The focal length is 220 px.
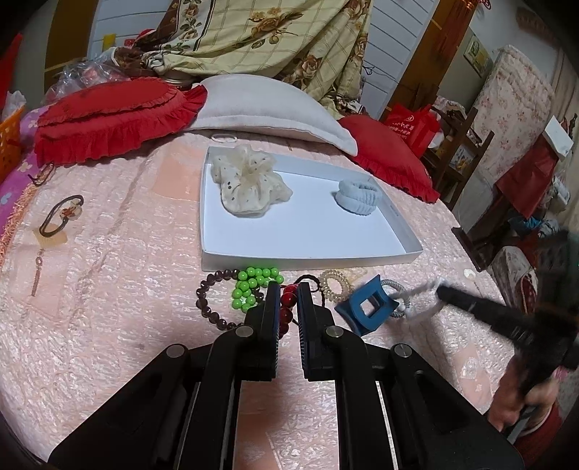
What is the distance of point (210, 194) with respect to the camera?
28.7 centimetres

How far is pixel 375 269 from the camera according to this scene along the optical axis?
30.1 cm

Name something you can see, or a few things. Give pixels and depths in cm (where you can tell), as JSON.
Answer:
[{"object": "red bead bracelet", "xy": [287, 307]}, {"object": "dark purple bead bracelet", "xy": [210, 300]}, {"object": "hair tie", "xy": [60, 216]}, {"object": "clear coil tie", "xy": [334, 285]}, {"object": "wooden chair", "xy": [466, 144], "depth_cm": 91.3}, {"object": "white pillow", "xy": [267, 105], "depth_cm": 40.5}]

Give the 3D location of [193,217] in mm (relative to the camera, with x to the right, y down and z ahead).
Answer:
(-113, -24, 254)

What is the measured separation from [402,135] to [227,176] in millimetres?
1202

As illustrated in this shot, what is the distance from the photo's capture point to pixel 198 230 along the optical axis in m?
0.244

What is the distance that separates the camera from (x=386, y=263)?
1.014ft

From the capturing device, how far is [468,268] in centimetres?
42.1

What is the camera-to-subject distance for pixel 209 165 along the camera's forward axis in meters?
0.327

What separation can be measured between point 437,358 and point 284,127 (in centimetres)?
49.1

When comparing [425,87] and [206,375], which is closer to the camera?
[206,375]

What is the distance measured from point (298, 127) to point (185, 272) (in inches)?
14.59

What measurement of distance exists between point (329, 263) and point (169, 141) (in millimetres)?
319

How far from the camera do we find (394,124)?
1.166m

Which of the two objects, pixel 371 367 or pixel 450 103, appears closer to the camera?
pixel 371 367

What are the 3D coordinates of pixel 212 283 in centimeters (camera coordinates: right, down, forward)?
(-7.2, 4.5, 20.6)

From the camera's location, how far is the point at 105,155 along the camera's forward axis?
9.56 inches

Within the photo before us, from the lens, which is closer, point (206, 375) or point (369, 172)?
point (206, 375)
